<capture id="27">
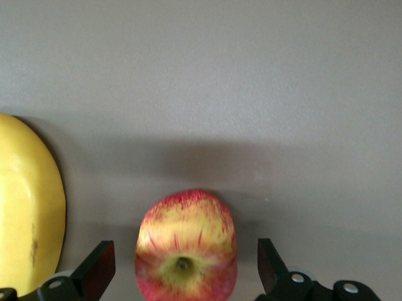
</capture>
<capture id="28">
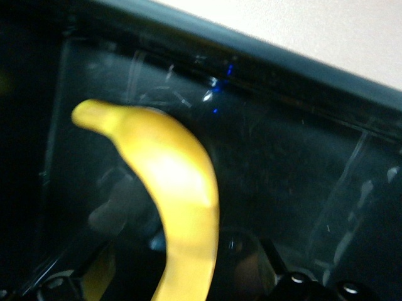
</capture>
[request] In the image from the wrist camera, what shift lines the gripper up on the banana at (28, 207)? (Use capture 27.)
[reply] 110 millimetres to the left, 24 millimetres up
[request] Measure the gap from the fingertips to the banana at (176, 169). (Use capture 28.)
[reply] 63 millimetres
